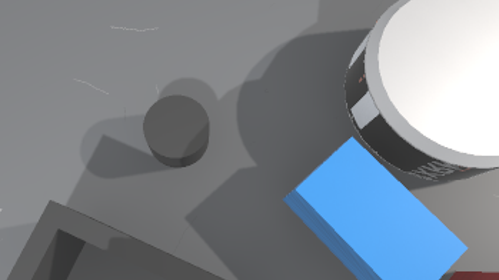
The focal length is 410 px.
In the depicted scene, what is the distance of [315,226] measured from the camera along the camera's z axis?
0.185 meters

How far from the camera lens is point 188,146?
0.588ft

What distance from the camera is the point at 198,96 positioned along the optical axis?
20.7 centimetres

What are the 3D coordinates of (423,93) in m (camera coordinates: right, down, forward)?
(0.070, -0.019, 0.181)

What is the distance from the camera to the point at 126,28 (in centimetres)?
21.3

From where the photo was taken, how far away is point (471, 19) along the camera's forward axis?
194 mm

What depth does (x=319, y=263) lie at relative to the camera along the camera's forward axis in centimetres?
19.0

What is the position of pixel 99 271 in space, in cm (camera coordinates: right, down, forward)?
(-6.6, 5.9, 17.4)

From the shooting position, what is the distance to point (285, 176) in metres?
0.200

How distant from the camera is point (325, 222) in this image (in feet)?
0.557
